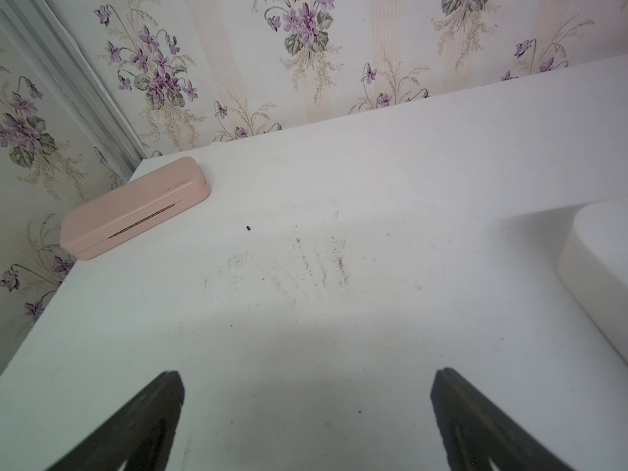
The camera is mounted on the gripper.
how far left-right is the small pink oblong case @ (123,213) relative to the hand
Something like 20.6 centimeters left.
Along the gripper's pointing direction, how far is the fingertip plane from the small pink oblong case?
Around 20.7 centimeters to go.
